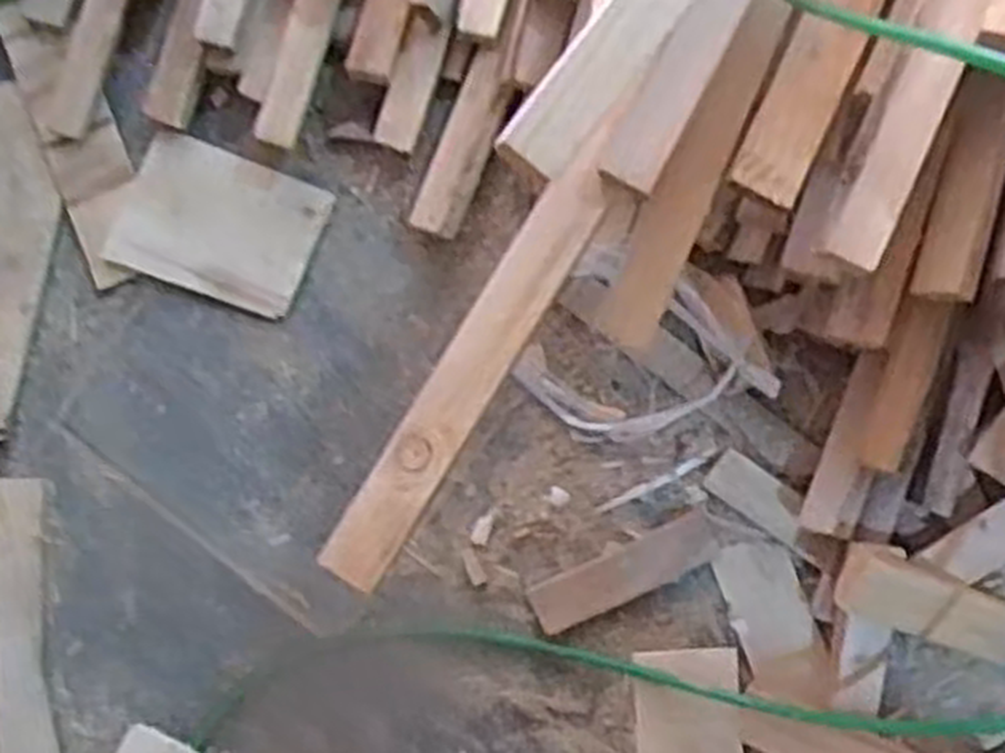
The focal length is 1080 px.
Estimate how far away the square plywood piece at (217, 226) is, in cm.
87.2
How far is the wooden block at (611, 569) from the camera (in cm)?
82.2
